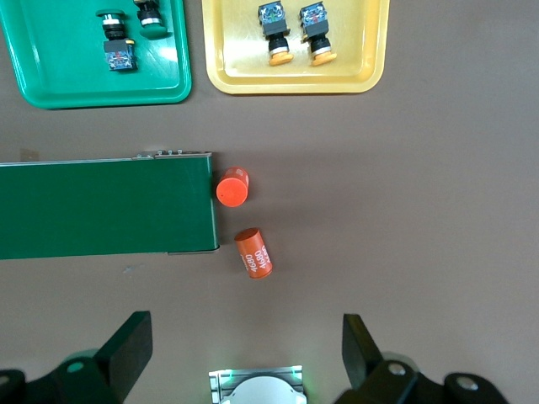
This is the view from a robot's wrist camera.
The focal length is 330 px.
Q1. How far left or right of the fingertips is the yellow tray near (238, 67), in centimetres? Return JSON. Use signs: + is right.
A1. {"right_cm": -3.7}

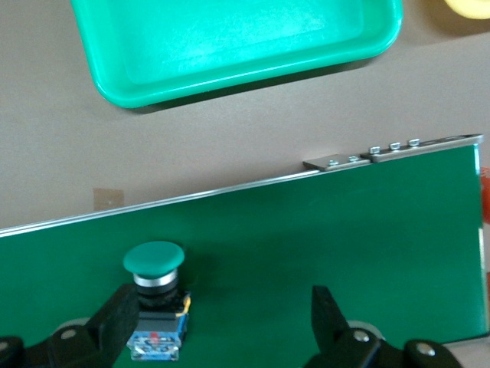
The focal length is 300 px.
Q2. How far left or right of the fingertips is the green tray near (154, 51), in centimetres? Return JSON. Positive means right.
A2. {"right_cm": -6.9}

